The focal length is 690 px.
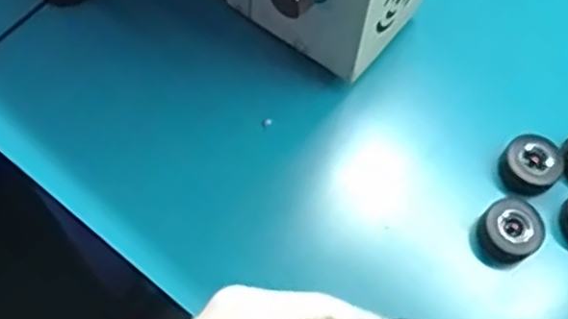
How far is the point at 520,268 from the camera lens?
808 mm

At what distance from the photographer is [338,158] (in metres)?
0.759

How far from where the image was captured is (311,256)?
0.783 meters

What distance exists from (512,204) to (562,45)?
0.359 m

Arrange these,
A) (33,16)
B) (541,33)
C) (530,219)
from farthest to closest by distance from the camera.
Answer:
(541,33), (33,16), (530,219)

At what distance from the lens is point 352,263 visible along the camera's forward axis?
0.794 meters

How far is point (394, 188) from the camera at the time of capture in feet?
2.620

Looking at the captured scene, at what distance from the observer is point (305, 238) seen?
0.773m

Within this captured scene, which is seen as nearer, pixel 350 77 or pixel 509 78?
pixel 350 77

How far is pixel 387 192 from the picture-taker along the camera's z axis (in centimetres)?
80.0

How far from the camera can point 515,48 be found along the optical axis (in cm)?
73.4

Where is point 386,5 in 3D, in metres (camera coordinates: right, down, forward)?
(0.062, -0.093, 0.424)

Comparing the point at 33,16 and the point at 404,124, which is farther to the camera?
the point at 404,124

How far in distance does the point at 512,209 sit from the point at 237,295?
0.187 m

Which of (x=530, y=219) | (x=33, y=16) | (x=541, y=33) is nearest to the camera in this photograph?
(x=530, y=219)

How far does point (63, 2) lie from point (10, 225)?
82.0 centimetres

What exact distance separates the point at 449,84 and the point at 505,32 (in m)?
0.077

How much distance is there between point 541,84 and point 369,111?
0.181 meters

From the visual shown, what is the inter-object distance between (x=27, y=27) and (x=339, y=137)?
0.370 meters

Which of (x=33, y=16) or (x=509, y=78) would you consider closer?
(x=33, y=16)

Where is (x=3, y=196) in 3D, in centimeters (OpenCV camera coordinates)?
(-47.6, 6.3, 116.8)

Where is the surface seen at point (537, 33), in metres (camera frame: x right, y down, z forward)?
(0.263, -0.131, 0.730)

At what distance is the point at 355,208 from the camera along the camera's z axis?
79.3 cm
